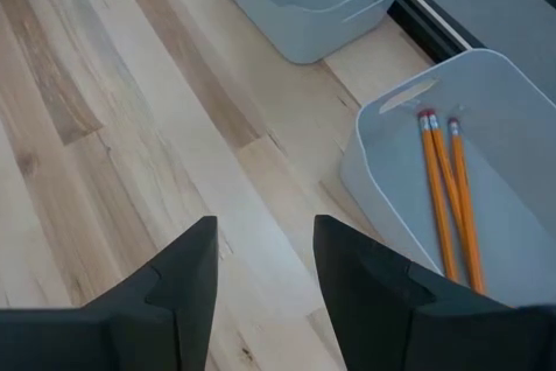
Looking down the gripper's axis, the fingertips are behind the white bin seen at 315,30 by 25.3 cm.
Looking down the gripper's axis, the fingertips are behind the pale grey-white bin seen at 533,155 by 18.4 cm.
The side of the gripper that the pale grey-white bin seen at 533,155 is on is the right.
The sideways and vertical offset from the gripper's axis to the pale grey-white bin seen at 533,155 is 22.8 cm to the right and 4.3 cm down.
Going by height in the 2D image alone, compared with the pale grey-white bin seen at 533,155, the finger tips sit lower.
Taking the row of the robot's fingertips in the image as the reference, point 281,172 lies above it.
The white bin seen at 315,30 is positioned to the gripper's right.
